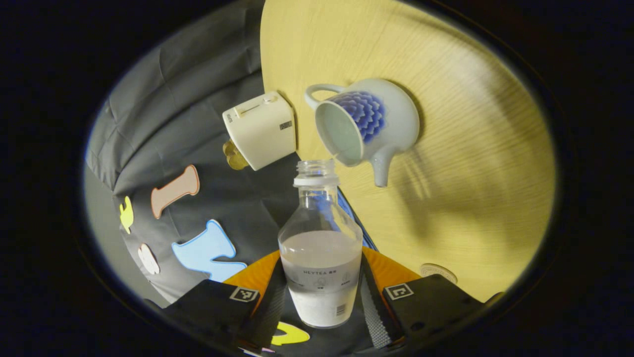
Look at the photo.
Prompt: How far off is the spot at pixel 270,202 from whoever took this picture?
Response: It's about 19.4 in away.

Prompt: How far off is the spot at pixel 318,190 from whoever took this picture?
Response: It's about 4.2 in away.

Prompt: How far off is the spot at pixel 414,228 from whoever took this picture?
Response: It's about 8.8 in away.

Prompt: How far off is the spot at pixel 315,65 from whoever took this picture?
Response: It's about 7.2 in away.

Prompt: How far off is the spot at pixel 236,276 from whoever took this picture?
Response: It's about 3.2 in away.

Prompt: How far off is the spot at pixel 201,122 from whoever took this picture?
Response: It's about 14.4 in away.

